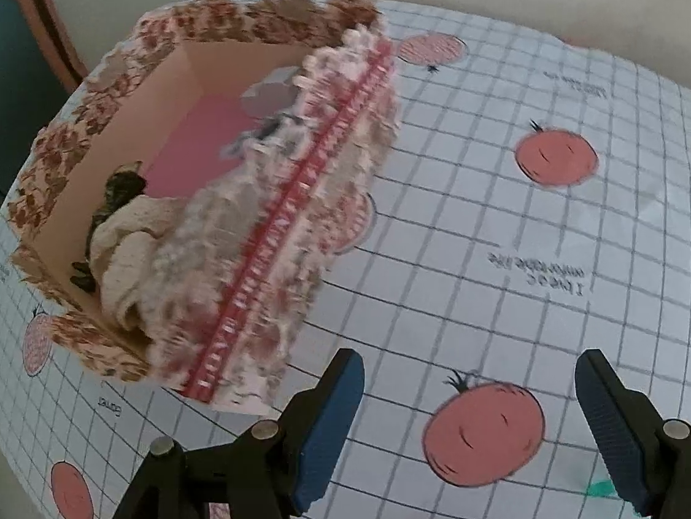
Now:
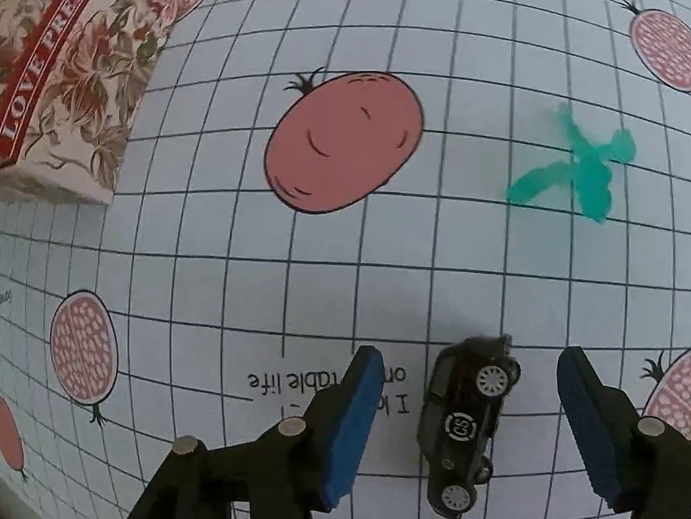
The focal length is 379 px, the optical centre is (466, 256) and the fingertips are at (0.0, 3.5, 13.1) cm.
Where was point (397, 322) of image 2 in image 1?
out of view
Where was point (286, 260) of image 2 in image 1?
[432, 511]
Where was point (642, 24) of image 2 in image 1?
out of view
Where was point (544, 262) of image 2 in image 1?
out of view
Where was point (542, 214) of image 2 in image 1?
[606, 501]
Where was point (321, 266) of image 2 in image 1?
out of view
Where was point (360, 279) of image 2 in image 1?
out of view
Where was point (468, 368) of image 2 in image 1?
out of view
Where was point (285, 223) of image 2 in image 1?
[435, 488]
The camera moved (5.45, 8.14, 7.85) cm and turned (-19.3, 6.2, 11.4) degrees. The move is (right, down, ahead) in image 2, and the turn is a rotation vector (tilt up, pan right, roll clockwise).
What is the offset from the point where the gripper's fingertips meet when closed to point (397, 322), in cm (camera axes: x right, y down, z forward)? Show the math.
In image 1: out of view, so can't triangulate
Depth by eye ~ 14.7 cm
Right of the camera = (x - centre x) * depth / focal length = (397 - 466) * 14.7 / 379 = -2.7 cm
Down from the camera = (y - centre y) * depth / focal length = (322 - 256) * 14.7 / 379 = 2.6 cm
From the fingertips = (right, down, depth) - fingertips = (-2.7, 2.6, 14.7) - (0.0, 3.5, 13.1) = (-2.7, -0.9, 1.6) cm
Between the fingers? no
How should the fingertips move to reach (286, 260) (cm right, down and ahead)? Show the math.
In image 1: (432, 511)
Lens distortion: too large to triangulate
Depth by eye ~ 14.2 cm
Right of the camera ~ -7.3 cm
Down from the camera ~ 0.2 cm
From the fingertips = (right, down, depth) - fingertips = (-7.3, 0.2, 14.2) - (0.0, 3.5, 13.1) = (-7.3, -3.3, 1.1) cm
Between the fingers? no
